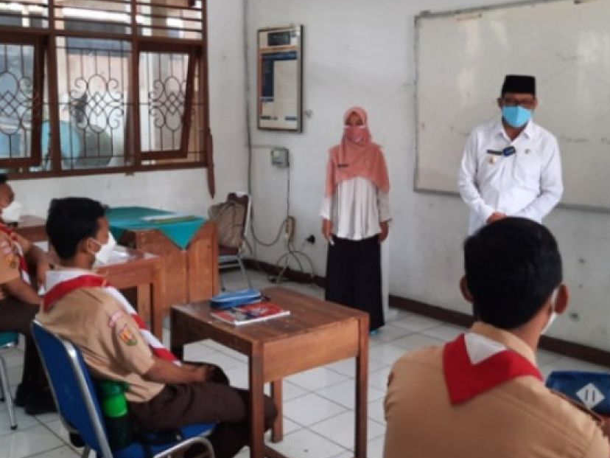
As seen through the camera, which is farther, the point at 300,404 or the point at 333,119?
the point at 333,119

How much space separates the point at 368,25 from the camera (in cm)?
524

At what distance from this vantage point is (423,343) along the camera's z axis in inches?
181

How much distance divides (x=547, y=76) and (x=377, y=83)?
1348mm

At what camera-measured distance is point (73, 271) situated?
2192 mm

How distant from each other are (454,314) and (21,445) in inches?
111

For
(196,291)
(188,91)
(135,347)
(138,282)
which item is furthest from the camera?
(188,91)

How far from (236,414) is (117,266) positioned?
137 centimetres

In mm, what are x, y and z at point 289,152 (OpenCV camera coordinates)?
(-130, -628, 6072)

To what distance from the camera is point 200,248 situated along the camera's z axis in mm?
5086

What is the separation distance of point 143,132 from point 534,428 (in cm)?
521

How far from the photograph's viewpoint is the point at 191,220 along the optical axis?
16.6 ft

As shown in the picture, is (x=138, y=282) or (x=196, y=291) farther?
(x=196, y=291)

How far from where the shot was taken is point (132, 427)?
220cm

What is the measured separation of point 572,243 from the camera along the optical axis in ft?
13.7

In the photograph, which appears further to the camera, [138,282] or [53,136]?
[53,136]

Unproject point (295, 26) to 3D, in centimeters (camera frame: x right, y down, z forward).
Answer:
(-8, -160, 585)

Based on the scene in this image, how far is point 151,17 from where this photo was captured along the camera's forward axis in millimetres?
5809

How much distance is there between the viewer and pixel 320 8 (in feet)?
18.4

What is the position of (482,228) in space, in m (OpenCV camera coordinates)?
(0.32, 0.00, 1.35)

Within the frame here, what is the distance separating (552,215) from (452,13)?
1427 millimetres

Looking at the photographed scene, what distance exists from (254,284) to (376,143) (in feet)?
5.52

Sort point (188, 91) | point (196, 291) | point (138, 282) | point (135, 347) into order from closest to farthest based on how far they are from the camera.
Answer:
point (135, 347) → point (138, 282) → point (196, 291) → point (188, 91)
